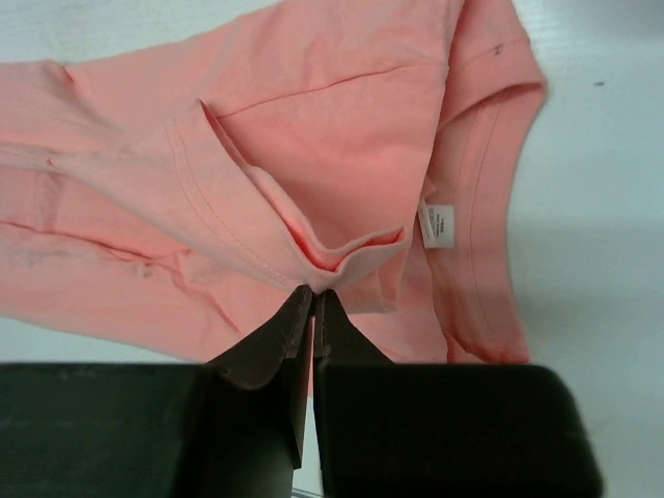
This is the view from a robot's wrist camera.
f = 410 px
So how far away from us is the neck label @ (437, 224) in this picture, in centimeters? Roughly 23.6 cm.
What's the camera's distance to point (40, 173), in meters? Depth: 0.342 m.
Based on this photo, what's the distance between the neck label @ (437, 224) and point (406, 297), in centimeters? Somewhere around 4.9 cm.
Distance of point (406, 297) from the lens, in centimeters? It's roughly 25.1 cm from the lens.
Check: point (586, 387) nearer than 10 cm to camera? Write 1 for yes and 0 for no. 0
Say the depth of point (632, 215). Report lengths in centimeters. Around 20.1 cm.
